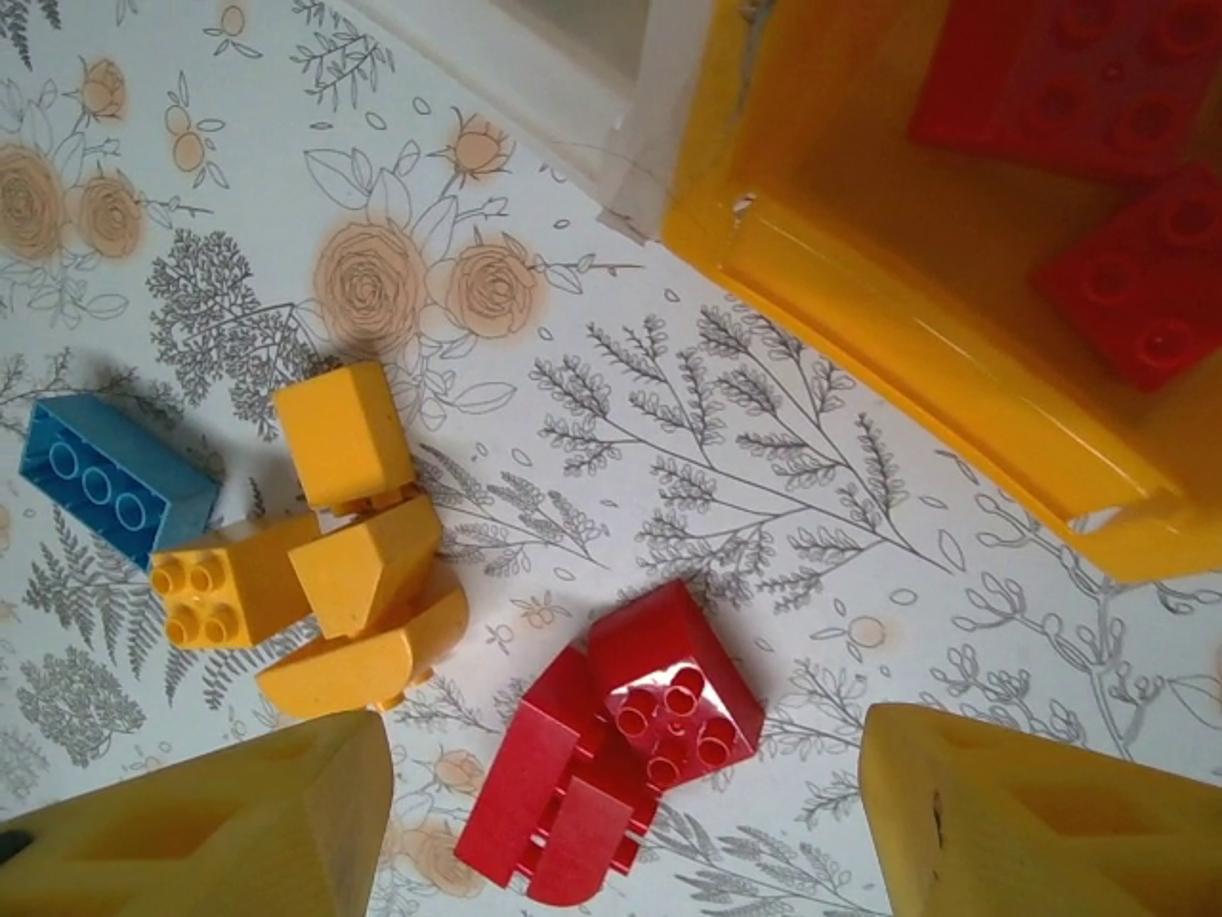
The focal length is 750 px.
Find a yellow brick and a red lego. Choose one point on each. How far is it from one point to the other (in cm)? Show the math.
Yellow brick: pixel (340, 425), depth ≈ 21.9 cm
Red lego: pixel (1079, 86), depth ≈ 14.0 cm
Difference across the image ≈ 18.0 cm
Depth difference = 21.9 - 14.0 = 7.9 cm
Straight-line distance = sqrt(difference across the image^2 + depth difference^2) = sqrt(18.0^2 + 7.9^2) = 19.7 cm
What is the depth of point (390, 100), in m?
0.209
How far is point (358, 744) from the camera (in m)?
0.084
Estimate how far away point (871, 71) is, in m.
0.166
